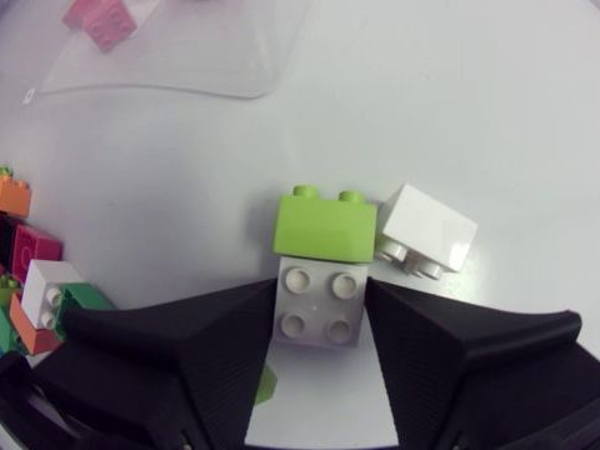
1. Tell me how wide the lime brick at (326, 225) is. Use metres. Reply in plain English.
I'd put it at 0.02 m.
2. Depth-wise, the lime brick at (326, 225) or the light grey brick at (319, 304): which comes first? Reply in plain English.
It looks like the lime brick is nearer.
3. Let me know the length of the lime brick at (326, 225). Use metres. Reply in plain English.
Roughly 0.03 m at its longest.
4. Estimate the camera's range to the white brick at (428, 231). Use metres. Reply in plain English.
The white brick at (428, 231) sits about 0.09 m away.
